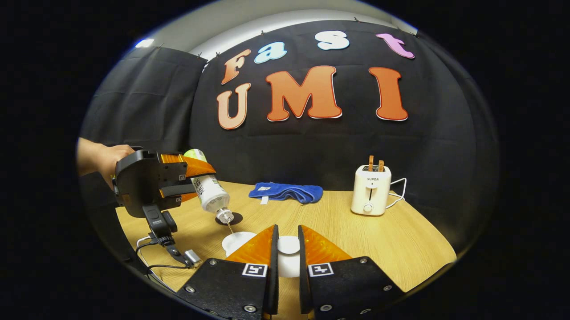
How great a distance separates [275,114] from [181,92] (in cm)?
100.0

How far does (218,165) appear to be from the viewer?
34.57 inches

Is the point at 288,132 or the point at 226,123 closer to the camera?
the point at 288,132

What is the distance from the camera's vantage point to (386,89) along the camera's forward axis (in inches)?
15.76

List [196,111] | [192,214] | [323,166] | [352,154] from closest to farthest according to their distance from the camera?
[192,214], [352,154], [323,166], [196,111]

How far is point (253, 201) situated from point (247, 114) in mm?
533

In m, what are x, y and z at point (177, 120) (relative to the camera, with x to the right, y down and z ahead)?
(-0.878, -0.398, 0.841)

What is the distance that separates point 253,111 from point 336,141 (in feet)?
1.564

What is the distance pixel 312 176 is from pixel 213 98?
3.154 feet

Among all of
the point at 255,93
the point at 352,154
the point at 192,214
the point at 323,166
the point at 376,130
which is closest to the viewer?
the point at 192,214

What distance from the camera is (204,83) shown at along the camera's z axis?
937 millimetres

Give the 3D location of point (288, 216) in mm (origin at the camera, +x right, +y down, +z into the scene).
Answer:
(6, 200, 443)

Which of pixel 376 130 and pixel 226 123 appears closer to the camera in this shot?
pixel 376 130

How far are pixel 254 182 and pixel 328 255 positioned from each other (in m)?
0.756

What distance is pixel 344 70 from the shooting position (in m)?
0.474

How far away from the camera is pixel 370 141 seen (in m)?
0.511

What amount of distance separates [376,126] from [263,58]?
32.61 inches

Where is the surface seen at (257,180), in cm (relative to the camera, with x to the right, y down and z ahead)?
(-16.4, 10.5, 79.1)

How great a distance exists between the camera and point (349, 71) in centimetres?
46.5

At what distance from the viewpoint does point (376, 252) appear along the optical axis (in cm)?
19.9

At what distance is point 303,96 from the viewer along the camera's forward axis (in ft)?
1.942

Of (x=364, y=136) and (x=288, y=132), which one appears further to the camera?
(x=288, y=132)

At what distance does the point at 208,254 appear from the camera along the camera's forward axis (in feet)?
0.717
